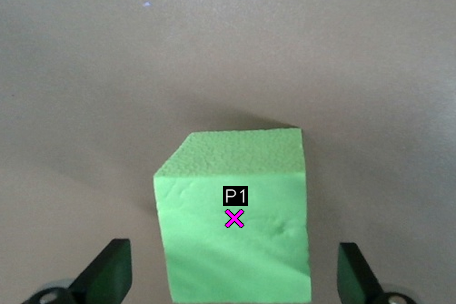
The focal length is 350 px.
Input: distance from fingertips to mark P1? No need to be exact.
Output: 3 cm
